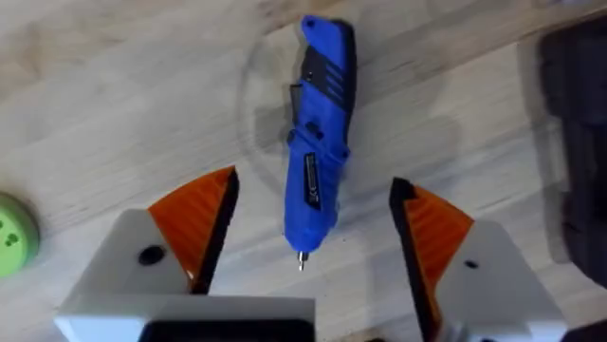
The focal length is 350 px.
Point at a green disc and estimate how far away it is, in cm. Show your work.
Pixel: (20, 237)
Edge pixels: (19, 202), (19, 269)
Size in the image = 269 - 202 = 67 px
Physical size ≈ 6.7 cm
Distance = focal length · physical size / size in the image = 350 · 6.7 / 67 = 35.0 cm
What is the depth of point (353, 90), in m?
0.290
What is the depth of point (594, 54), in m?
0.248
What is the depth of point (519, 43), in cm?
30.3
